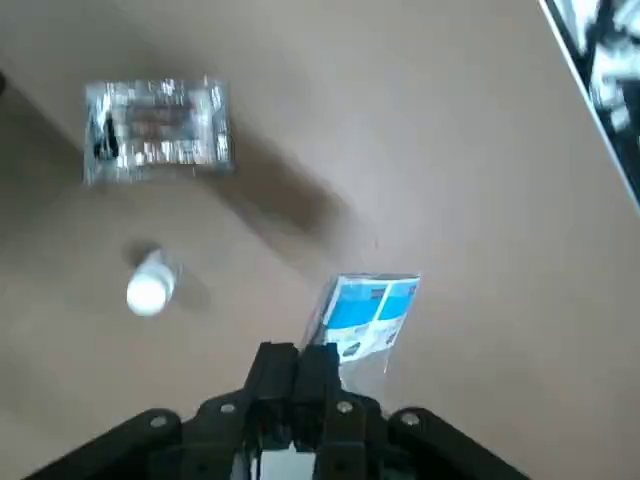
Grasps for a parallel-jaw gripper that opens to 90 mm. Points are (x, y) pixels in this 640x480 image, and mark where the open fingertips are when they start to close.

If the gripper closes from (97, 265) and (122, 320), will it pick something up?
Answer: No

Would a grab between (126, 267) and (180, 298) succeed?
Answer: Yes

